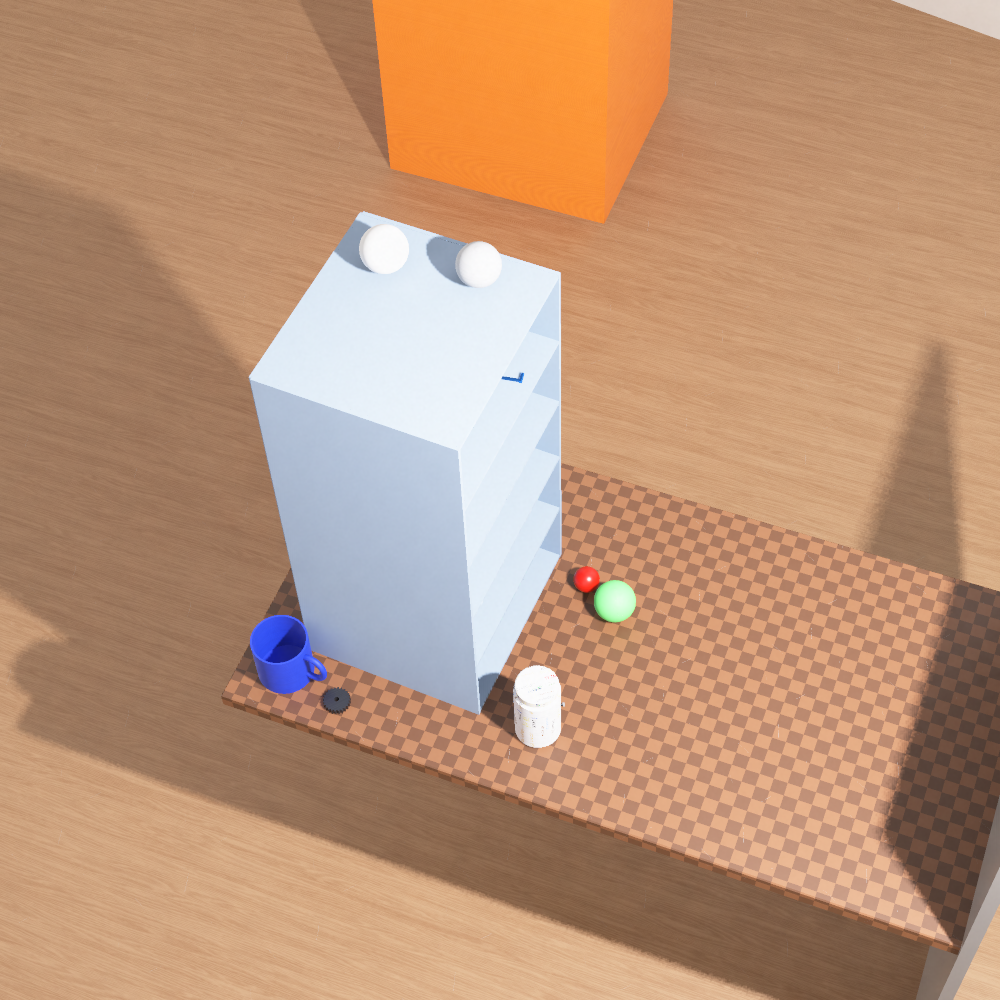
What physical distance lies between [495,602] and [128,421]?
160.7cm

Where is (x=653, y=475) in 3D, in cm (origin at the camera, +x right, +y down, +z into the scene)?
(33.7, -5.4, 398.7)

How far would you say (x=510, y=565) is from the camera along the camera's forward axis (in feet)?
9.271

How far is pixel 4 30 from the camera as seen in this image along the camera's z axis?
491.9 centimetres

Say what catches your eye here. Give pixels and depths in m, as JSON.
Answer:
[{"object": "gear", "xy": [335, 704], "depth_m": 2.840}]

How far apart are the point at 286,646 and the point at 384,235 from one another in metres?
0.795

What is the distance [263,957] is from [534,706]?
99.6 cm

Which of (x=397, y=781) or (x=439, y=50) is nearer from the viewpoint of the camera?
(x=397, y=781)

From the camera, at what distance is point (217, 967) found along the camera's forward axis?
11.024 feet

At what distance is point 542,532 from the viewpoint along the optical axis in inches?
112.61

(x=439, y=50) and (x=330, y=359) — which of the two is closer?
(x=330, y=359)

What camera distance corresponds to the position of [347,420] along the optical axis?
2334 millimetres

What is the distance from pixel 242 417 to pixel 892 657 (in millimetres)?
1785

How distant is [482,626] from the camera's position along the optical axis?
276.2 cm

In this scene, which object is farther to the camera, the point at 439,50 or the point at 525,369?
the point at 439,50

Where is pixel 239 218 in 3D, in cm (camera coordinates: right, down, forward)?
(-64.3, -69.5, 448.1)

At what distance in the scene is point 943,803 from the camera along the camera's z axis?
2.723m

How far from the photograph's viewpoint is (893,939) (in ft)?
11.002
